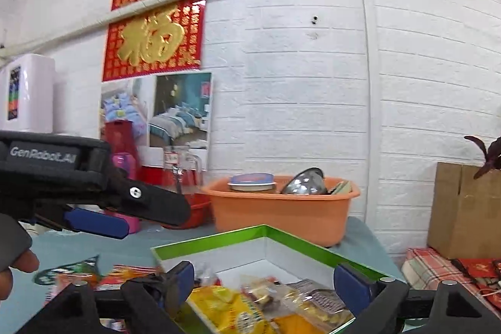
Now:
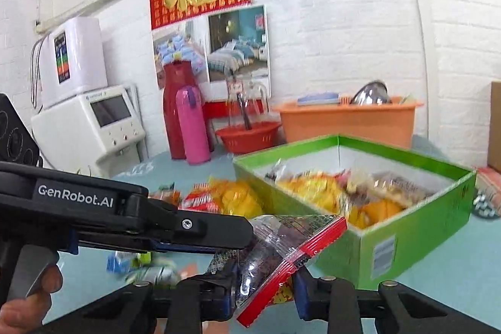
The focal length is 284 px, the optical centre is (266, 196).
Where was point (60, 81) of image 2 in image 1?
[9, 118]
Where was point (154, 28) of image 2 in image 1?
[104, 80]
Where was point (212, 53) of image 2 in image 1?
[154, 117]
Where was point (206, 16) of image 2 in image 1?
[154, 75]
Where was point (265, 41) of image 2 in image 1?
[207, 111]
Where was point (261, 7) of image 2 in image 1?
[208, 74]
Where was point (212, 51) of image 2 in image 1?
[155, 114]
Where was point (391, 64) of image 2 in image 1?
[333, 145]
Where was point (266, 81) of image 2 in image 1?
[203, 153]
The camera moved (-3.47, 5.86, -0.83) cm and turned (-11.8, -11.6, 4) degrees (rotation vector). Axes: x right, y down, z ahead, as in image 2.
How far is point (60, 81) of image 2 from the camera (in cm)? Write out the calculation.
Match in image 1: (9, 118)
Lens distortion: too large to triangulate
Depth ≈ 74.9 cm
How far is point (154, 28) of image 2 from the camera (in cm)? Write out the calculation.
Match in image 1: (104, 80)
Lens distortion: too large to triangulate
Depth ≈ 80.2 cm
